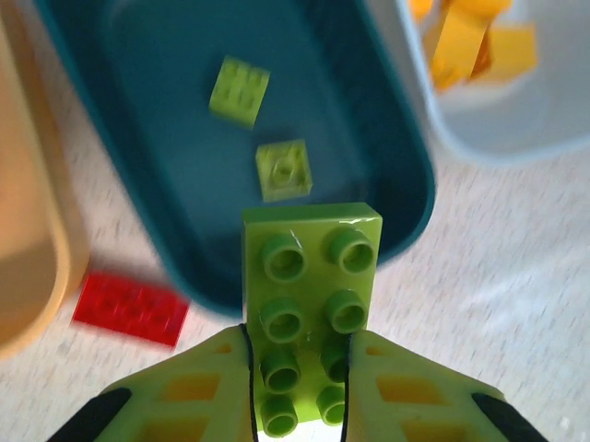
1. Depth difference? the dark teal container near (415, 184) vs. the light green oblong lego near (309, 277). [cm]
Approx. 13.8 centimetres.
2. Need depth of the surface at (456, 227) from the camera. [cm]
Approx. 28.8 centimetres.
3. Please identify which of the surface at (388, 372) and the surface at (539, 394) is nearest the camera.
The surface at (388, 372).
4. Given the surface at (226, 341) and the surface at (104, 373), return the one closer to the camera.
The surface at (226, 341).
